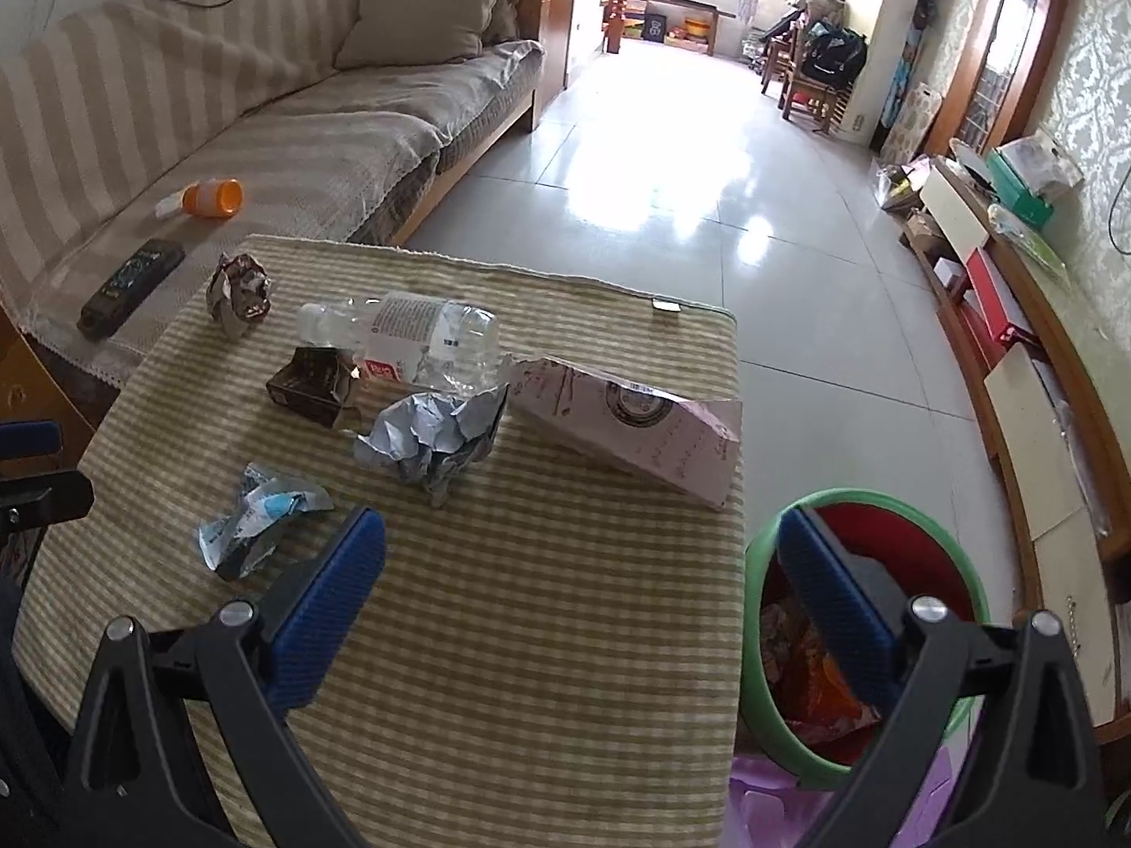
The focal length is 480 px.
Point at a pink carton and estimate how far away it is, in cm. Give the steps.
Location: (632, 430)
Edge pixels: (508, 404), (739, 457)
Apparent size = sqrt((739 - 508)^2 + (457 - 404)^2) = 237 px
Real size: about 15.3 cm
Distance from the camera = focal length * real size / apparent size = 480 * 15.3 / 237 = 31.0 cm
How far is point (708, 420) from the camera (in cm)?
30.7
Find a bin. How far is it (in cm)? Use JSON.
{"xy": [767, 704], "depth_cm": 23.2}
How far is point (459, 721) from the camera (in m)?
0.204
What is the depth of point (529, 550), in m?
0.277
